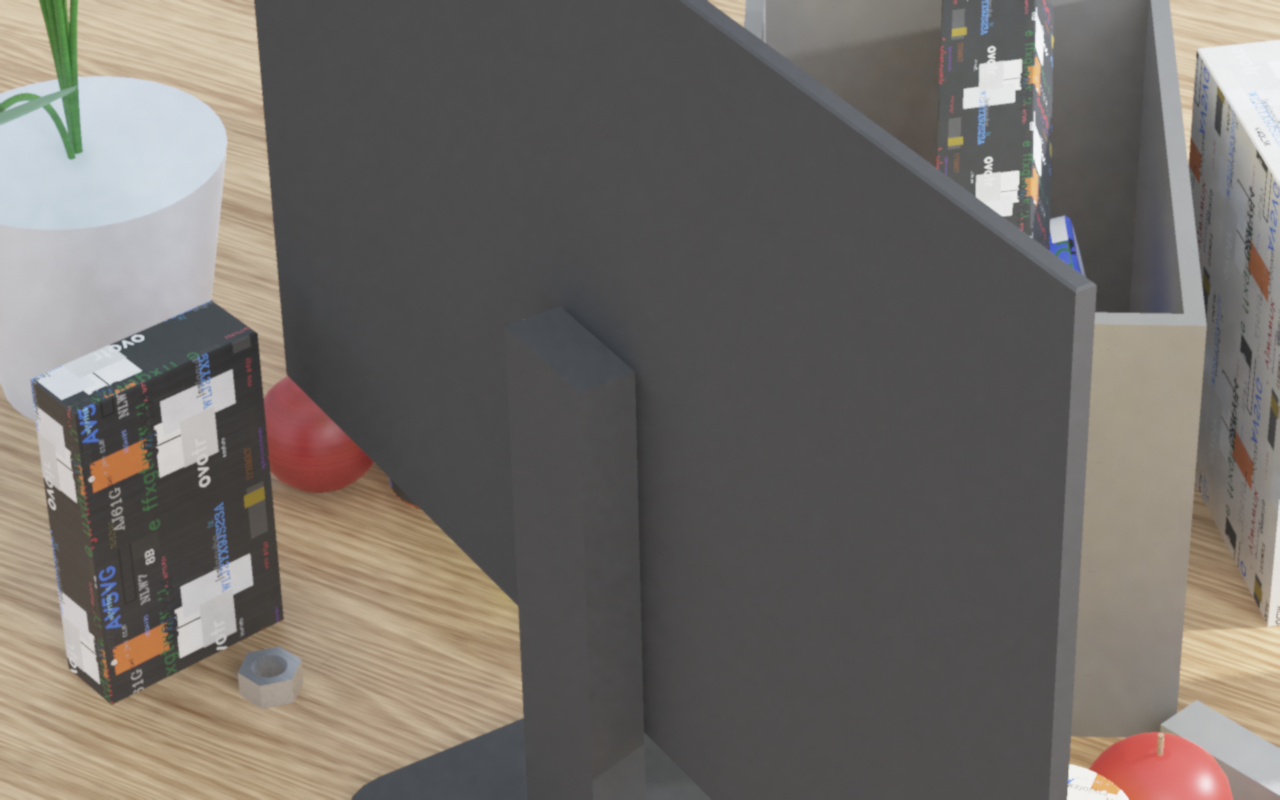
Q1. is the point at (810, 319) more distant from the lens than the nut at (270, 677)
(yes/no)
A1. no

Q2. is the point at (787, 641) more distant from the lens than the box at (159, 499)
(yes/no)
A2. no

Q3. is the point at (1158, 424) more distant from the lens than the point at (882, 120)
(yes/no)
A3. no

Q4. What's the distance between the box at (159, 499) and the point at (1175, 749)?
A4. 46 centimetres

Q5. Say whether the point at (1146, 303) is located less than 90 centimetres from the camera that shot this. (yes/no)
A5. no

